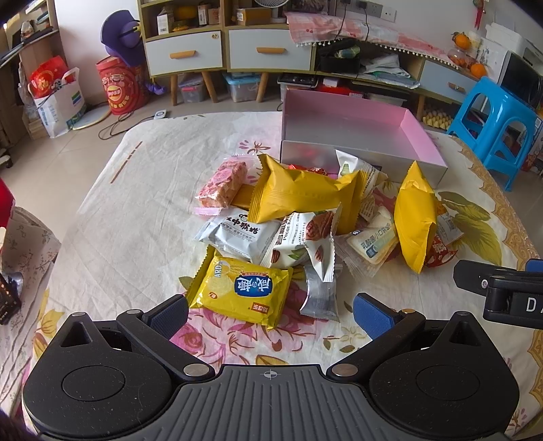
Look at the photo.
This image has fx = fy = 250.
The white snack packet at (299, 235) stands 0.053 m high.
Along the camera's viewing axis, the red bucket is 1.026 m out.
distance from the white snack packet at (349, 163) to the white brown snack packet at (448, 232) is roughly 0.161 m
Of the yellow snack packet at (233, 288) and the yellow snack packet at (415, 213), the yellow snack packet at (415, 213) is taller.
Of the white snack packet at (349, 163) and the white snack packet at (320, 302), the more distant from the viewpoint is the white snack packet at (349, 163).
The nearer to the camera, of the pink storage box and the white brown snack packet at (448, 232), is the white brown snack packet.
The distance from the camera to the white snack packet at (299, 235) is 0.221 m.
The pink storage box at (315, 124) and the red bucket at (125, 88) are 1.215 m apart.
